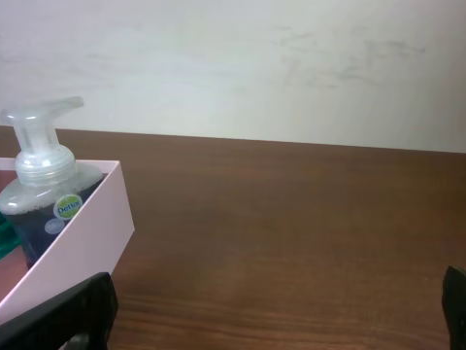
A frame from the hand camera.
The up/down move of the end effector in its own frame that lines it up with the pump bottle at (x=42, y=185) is 4.3 centimetres down.
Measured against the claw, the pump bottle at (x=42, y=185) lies left.
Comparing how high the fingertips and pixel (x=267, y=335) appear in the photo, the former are higher.
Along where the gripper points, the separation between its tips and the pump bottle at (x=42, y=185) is 15.5 centimetres.
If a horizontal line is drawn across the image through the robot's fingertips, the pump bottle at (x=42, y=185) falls above it.
